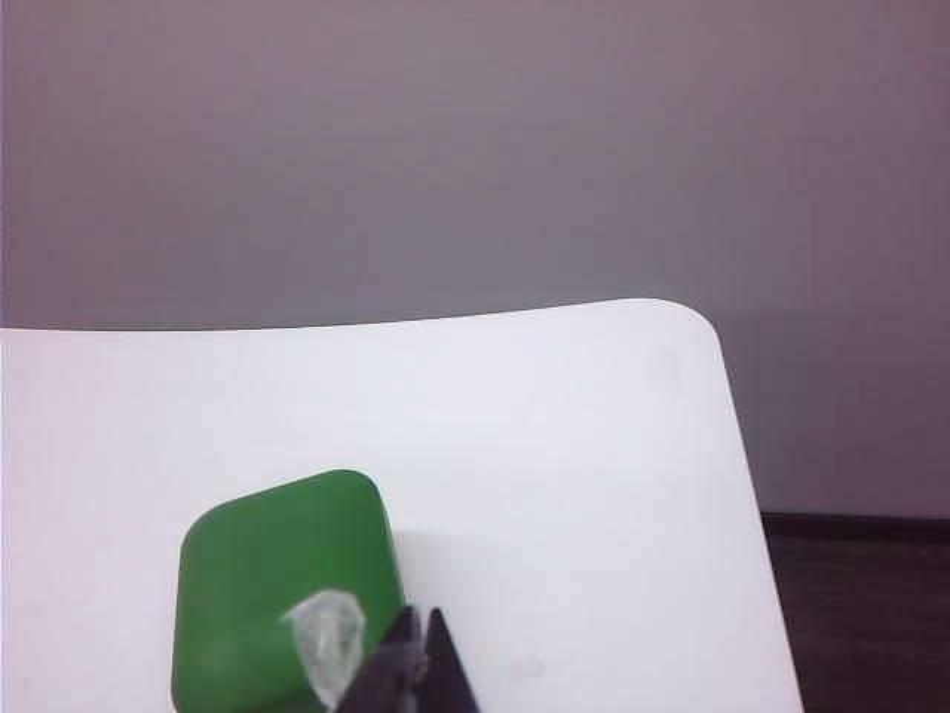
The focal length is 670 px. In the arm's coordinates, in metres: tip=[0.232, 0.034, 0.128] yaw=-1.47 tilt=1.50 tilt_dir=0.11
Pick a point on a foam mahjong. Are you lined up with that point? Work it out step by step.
Foam mahjong: at (273, 588)
Spot straight below the gripper: below the image
Error right in the image ~ -0.087 m
Error up in the image ~ 0.097 m
Image right, in the arm's axes = (cos(yaw), sin(yaw)) = (cos(-1.47), sin(-1.47)) = (0.101, -0.995)
Image up, in the arm's axes = (-sin(yaw), cos(yaw)) = (0.995, 0.101)
Move = error right * image right + error up * image up = -0.087 * (0.101, -0.995) + 0.097 * (0.995, 0.101) = (0.088, 0.096) m
New position = tip + move = (0.232, 0.034) + (0.088, 0.096) = (0.320, 0.130) m
Distance to move = sqrt(0.088**2 + 0.096**2) = 0.130 m
Lined up (within 0.02 m)? 0.130 >= 0.02, so no
